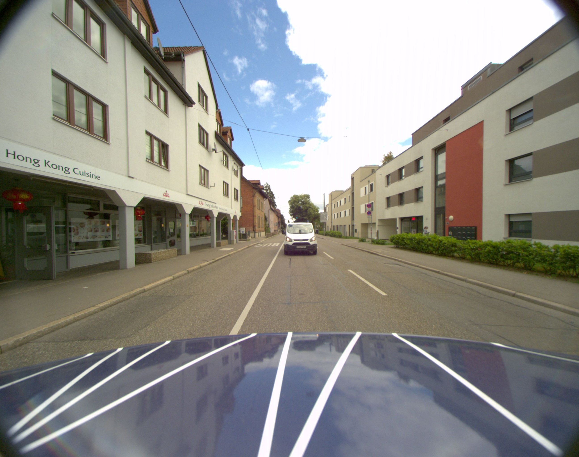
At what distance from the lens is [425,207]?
18.2 metres

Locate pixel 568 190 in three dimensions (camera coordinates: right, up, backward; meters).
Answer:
(12.01, 1.73, -8.78)

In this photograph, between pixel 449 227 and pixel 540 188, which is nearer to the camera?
pixel 540 188

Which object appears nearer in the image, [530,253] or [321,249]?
[530,253]

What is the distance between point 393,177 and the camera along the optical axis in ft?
78.4

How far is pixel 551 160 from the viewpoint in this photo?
9356mm

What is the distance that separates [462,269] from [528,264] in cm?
182

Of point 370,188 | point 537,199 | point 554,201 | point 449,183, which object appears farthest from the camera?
point 370,188

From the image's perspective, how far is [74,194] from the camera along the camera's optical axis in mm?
7451

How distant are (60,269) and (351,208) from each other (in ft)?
129

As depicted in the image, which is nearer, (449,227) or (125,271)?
(125,271)

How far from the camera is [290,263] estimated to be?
971 centimetres

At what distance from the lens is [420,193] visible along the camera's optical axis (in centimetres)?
1950

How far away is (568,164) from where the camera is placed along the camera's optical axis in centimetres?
880

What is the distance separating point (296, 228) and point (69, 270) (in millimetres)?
11040

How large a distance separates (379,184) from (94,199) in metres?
28.4

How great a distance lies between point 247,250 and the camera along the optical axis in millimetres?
16677

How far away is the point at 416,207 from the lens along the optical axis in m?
19.5

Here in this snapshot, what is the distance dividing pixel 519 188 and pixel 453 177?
15.5 ft

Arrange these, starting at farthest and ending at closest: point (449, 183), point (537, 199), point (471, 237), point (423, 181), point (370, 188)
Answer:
point (370, 188) → point (423, 181) → point (449, 183) → point (471, 237) → point (537, 199)

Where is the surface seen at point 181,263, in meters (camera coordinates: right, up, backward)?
(-5.34, -1.59, -9.94)

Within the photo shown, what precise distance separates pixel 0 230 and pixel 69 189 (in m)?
3.78

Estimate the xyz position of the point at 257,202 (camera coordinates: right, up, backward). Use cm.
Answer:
(-579, 494, -3561)
